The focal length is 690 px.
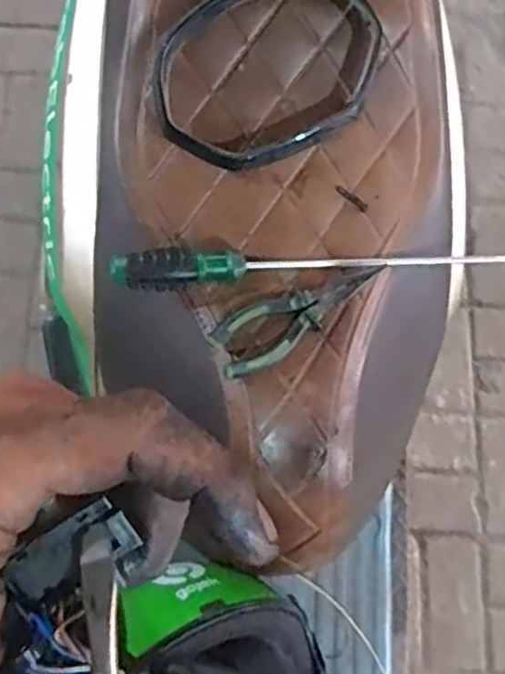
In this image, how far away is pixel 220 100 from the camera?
57.3cm

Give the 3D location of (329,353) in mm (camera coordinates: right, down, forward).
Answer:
(61, 11, 573)

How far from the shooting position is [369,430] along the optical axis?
68.8 cm

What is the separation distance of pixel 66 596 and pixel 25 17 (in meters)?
1.52

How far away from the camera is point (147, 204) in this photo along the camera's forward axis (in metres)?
0.59

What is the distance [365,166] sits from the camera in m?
0.60

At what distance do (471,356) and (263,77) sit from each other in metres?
0.98

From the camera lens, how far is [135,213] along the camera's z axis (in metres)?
0.59

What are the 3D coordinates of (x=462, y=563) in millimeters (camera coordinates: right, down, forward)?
(356, 381, 1315)

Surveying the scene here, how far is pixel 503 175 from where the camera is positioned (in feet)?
4.87

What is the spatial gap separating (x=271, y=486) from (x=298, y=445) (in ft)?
0.13

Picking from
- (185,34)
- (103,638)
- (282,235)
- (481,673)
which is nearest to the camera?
(103,638)

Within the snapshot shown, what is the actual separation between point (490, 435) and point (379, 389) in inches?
29.72

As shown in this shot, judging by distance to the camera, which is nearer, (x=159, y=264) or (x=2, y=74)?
(x=159, y=264)

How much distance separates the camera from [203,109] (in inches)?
22.54

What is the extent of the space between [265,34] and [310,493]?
1.248 ft

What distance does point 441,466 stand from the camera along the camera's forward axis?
4.462 feet

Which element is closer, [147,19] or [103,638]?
[103,638]

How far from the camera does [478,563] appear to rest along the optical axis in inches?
51.74

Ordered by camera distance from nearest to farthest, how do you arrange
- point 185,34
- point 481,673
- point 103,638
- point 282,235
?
point 103,638 < point 185,34 < point 282,235 < point 481,673

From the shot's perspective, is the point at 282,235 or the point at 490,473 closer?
the point at 282,235

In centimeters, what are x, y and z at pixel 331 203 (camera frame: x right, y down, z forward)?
(6.7, -11.5, 59.1)

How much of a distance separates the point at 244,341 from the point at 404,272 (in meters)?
0.21
